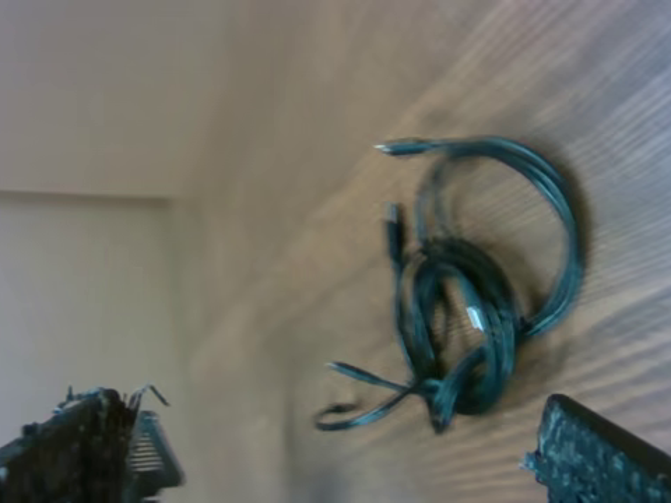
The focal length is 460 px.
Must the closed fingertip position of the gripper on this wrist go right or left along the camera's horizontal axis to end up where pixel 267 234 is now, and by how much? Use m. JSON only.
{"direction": "left", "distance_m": 0.081}

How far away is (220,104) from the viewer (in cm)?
66.7

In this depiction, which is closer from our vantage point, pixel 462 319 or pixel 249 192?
pixel 462 319

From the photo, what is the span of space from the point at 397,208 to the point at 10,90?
0.695m

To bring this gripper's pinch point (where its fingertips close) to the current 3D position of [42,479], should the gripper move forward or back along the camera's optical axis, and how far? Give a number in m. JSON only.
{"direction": "back", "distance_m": 0.029}

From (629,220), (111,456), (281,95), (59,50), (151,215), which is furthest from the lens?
(151,215)

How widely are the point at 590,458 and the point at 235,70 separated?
62.2 cm

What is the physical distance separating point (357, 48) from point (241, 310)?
1.318ft

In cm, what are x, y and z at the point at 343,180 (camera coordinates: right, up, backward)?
(0.7, 6.0, -38.5)

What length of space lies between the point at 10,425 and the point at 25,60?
2.065ft

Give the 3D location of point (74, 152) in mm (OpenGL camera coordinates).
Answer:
(-499, 189, -869)

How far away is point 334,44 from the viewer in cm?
38.5

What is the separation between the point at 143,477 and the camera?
427 millimetres

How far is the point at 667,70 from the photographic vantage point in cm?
17.4

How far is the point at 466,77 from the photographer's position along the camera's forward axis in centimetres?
26.2

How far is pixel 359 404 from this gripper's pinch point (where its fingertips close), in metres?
0.305

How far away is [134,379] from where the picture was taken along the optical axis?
0.947m

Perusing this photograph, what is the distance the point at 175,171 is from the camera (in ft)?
3.159

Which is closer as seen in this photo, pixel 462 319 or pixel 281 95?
pixel 462 319

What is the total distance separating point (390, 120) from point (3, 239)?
961 mm

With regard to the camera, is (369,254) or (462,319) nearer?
(462,319)

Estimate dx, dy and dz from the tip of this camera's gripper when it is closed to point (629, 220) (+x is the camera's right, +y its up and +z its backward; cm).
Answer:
(12.4, 4.8, -9.5)

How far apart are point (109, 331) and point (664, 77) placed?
102.4 cm

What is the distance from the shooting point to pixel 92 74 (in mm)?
702

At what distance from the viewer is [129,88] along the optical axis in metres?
0.744

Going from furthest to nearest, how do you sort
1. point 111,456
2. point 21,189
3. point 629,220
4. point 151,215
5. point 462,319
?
point 151,215, point 21,189, point 462,319, point 629,220, point 111,456

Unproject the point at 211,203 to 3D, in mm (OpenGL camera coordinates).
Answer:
(-199, 78, -734)
